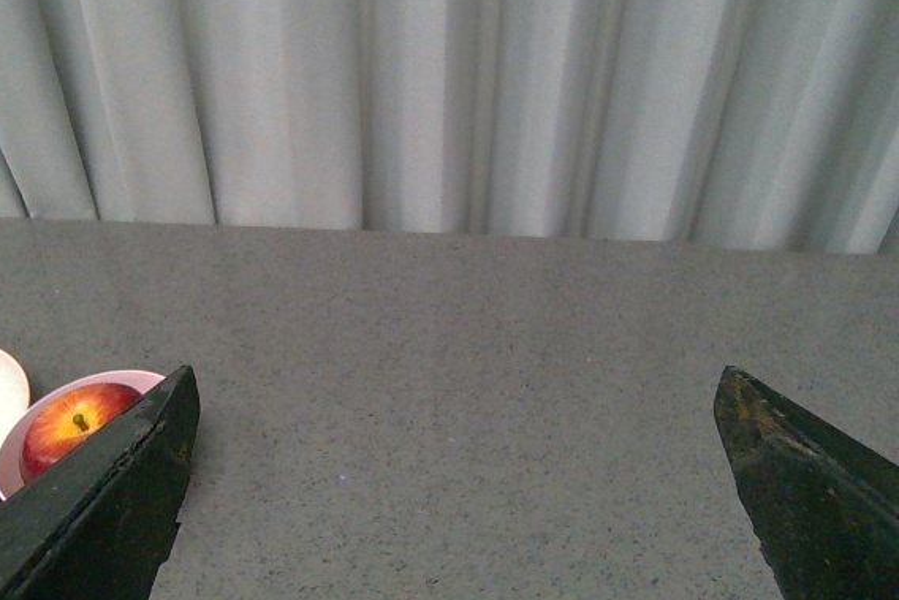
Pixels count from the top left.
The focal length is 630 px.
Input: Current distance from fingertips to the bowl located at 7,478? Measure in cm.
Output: 41.1 centimeters
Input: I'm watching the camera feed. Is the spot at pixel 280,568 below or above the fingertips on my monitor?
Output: Below
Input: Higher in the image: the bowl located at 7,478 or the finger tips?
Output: The finger tips
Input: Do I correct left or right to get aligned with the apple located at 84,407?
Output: Left
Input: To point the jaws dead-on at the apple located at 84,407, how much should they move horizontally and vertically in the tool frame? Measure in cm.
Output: Left by 21.2 centimeters, then down by 23.2 centimeters
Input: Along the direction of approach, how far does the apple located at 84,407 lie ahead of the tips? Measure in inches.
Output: 8.9 inches
